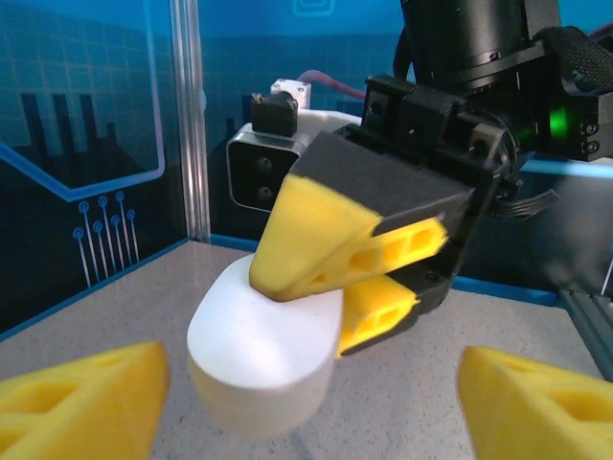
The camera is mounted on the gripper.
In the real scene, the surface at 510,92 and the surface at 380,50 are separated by 19.0 inches, point to point.
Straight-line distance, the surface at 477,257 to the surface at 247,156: 23.4 inches.
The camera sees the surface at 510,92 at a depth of 8.1 inches.
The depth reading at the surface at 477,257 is 26.5 inches.
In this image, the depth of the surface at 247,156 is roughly 7.6 inches.
